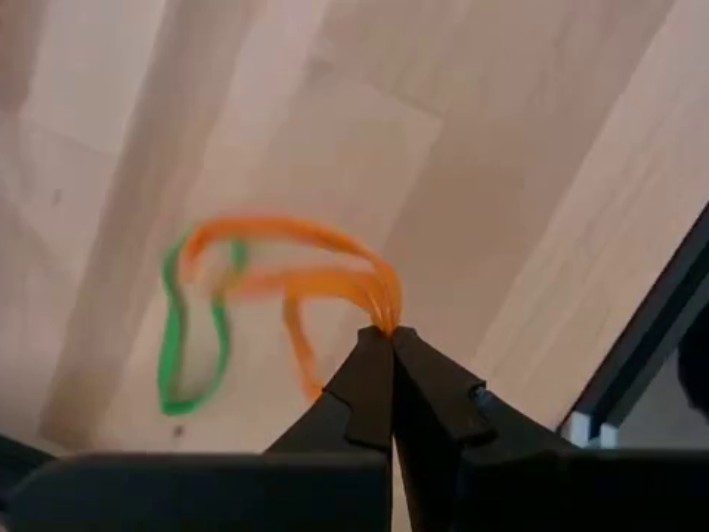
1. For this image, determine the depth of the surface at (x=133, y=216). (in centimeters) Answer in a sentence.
The surface at (x=133, y=216) lies at roughly 16.6 cm from the camera.
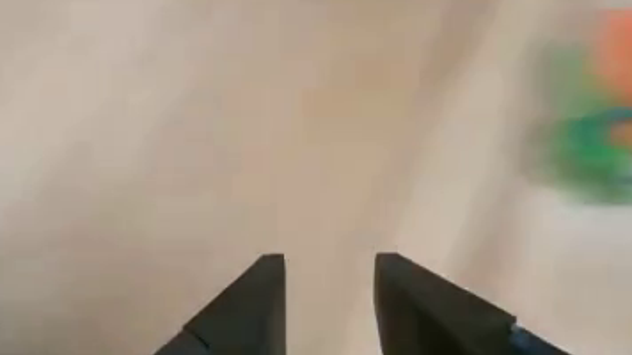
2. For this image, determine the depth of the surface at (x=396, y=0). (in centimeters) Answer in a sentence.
The surface at (x=396, y=0) lies at roughly 25.5 cm from the camera.
